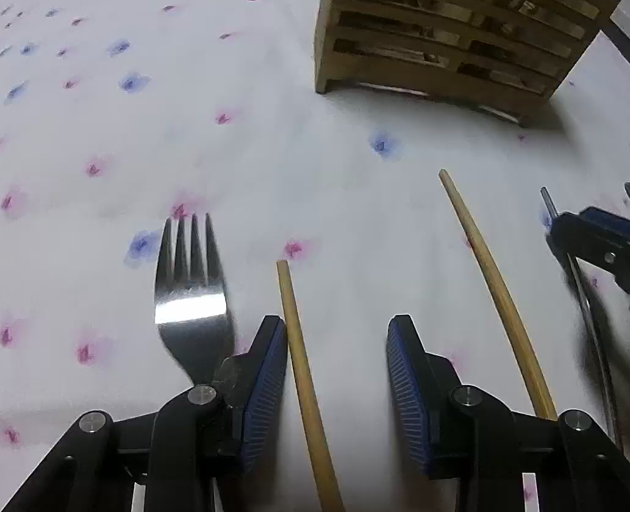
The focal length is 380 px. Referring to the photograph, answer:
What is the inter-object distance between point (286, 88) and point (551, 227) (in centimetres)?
15.3

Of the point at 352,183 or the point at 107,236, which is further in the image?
the point at 352,183

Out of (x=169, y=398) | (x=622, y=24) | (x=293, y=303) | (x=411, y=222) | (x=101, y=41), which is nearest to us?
(x=169, y=398)

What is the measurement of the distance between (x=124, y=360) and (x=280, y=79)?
0.501 feet

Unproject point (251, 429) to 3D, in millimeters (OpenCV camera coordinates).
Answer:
(-14, 38, 76)

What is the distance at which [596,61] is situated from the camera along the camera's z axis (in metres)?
0.29

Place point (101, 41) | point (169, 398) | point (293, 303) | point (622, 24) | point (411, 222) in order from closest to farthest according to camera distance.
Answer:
point (169, 398)
point (293, 303)
point (411, 222)
point (101, 41)
point (622, 24)

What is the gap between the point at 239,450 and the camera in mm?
66

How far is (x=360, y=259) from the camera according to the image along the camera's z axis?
145 mm

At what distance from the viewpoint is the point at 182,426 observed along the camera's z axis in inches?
2.70

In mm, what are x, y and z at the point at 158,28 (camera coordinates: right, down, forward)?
(-101, -141, 190)

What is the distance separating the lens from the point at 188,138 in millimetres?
157

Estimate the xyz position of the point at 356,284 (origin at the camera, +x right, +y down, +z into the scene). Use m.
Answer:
(0.015, 0.011, 0.140)

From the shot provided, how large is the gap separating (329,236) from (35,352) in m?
0.12

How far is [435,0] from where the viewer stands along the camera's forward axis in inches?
5.27

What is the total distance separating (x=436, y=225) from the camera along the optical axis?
0.16 meters

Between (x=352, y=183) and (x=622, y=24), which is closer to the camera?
(x=352, y=183)

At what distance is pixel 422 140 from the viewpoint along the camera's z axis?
0.18m

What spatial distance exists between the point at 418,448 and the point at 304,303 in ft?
0.23

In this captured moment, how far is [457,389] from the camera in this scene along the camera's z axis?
3.06 inches

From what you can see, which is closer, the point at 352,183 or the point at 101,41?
the point at 352,183

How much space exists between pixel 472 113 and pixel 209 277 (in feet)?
0.56

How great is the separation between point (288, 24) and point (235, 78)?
0.07 meters
